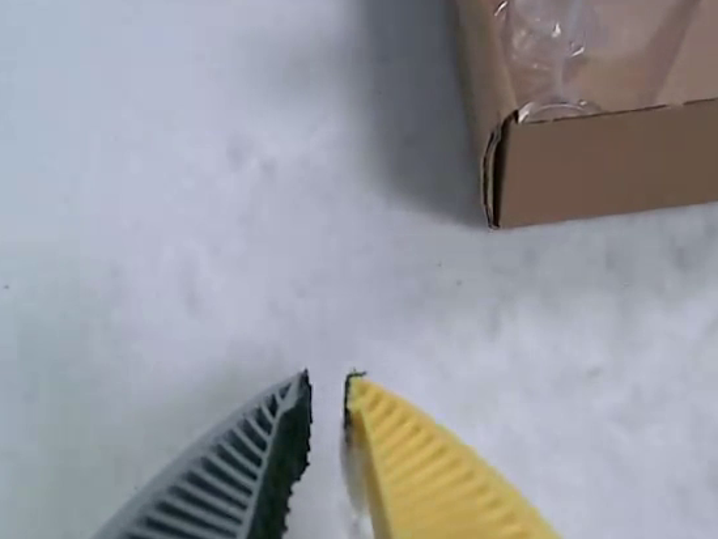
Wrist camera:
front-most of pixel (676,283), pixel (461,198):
pixel (676,283)
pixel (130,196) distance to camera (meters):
0.209
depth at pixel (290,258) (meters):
0.186
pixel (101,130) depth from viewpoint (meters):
0.226
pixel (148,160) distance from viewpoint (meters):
0.215
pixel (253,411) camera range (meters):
0.114
